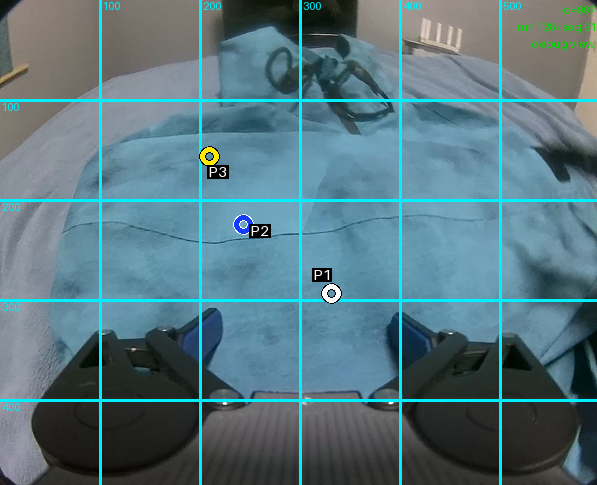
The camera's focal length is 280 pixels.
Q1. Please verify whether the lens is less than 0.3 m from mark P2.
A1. yes

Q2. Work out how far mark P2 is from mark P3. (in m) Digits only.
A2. 0.096

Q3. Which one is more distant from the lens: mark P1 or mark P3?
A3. mark P3

